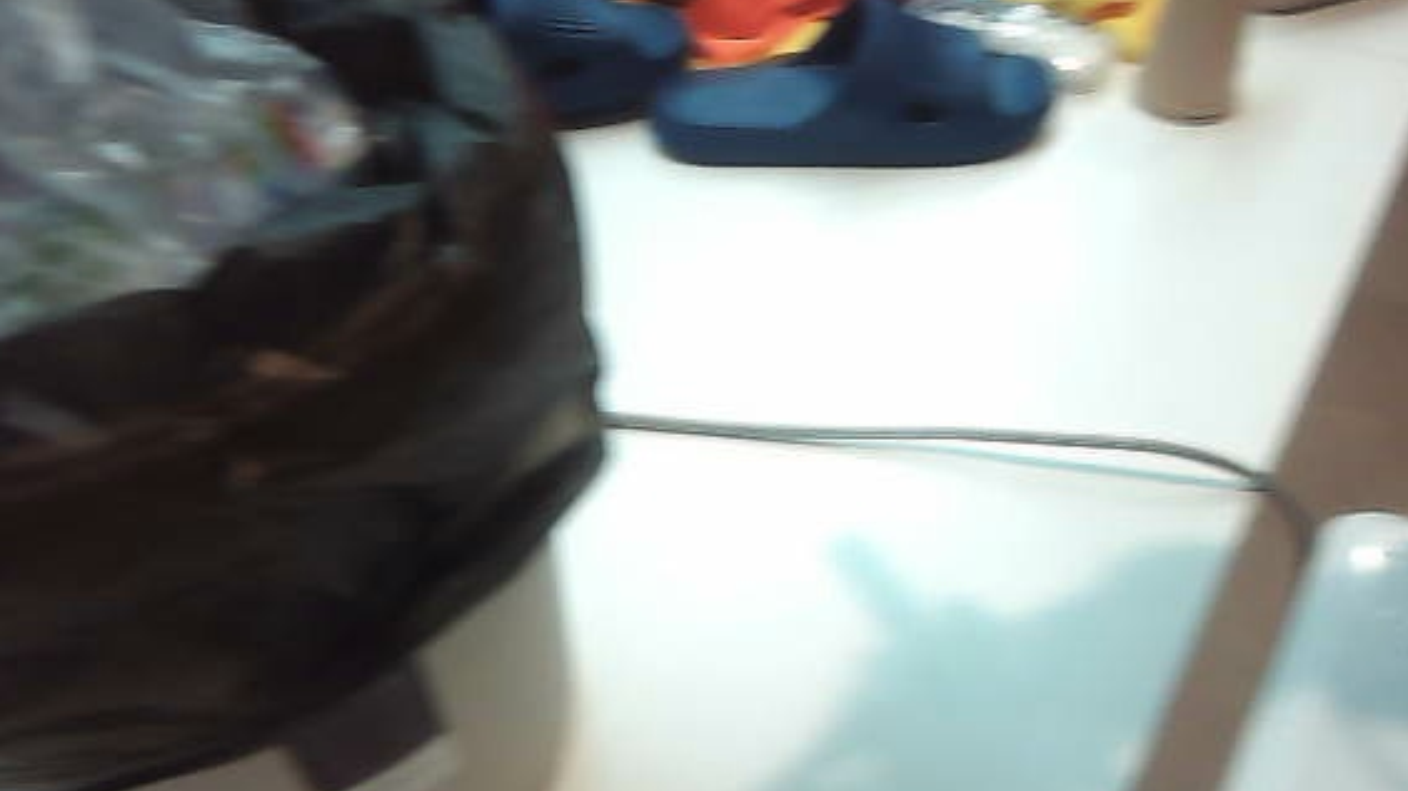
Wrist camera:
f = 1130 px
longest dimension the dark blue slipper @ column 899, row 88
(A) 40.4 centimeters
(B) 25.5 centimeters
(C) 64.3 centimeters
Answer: B
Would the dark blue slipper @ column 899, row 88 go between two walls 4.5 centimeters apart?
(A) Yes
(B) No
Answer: B
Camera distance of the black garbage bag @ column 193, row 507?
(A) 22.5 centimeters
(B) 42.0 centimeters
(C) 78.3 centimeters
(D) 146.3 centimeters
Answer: A
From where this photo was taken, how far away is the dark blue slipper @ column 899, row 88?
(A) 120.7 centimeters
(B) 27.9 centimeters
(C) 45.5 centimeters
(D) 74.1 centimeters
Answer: D
